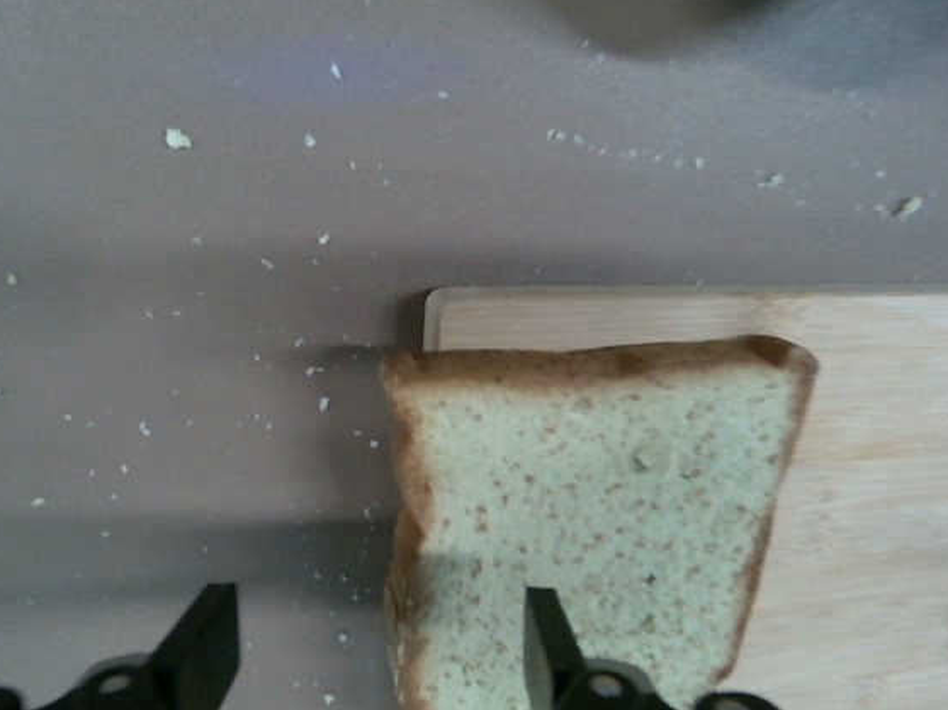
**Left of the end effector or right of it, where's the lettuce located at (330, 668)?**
I can't see the lettuce here.

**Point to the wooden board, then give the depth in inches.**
(885, 476), 9 inches

